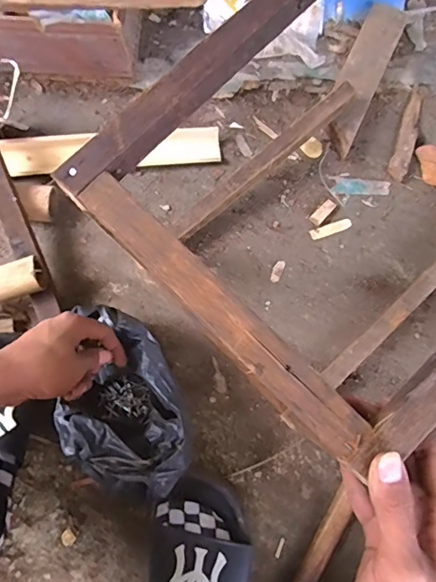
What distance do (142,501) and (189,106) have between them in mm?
436

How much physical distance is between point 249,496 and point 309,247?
0.323 meters

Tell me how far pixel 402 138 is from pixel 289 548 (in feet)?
1.812

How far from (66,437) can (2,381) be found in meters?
0.145

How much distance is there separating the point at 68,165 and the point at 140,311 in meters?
0.307

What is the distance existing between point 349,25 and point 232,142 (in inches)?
10.32

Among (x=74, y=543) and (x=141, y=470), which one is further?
(x=74, y=543)

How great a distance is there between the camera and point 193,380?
0.595 m

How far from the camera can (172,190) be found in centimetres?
66.1

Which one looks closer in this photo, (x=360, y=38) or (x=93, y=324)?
(x=93, y=324)

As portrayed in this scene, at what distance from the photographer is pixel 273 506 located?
55.5 cm

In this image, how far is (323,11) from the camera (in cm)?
71.0

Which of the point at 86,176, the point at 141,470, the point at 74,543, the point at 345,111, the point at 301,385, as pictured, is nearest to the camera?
the point at 301,385

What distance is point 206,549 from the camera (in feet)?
1.621

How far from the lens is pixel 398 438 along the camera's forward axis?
0.934ft

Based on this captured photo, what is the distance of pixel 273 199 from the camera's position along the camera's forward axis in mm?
658

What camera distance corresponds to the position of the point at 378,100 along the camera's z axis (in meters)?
0.698

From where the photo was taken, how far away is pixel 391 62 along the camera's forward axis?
0.709 metres

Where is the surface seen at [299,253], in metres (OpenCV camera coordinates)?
(0.109, -0.050, 0.639)

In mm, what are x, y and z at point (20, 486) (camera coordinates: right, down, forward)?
(-229, 227, 552)

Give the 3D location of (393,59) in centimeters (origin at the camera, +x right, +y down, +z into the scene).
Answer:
(26.1, -34.3, 71.1)

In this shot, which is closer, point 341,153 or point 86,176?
point 86,176

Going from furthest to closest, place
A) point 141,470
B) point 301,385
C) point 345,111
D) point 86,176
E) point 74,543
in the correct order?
point 345,111
point 74,543
point 141,470
point 86,176
point 301,385
